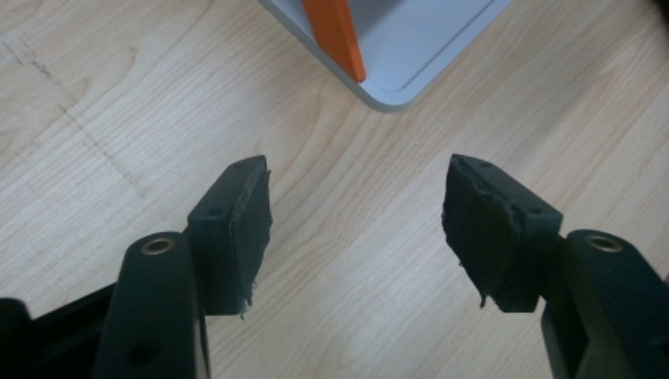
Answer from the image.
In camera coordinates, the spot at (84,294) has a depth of 7 in.
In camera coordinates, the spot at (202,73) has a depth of 8 in.
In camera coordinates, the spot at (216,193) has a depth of 3 in.
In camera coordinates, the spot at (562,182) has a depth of 9 in.
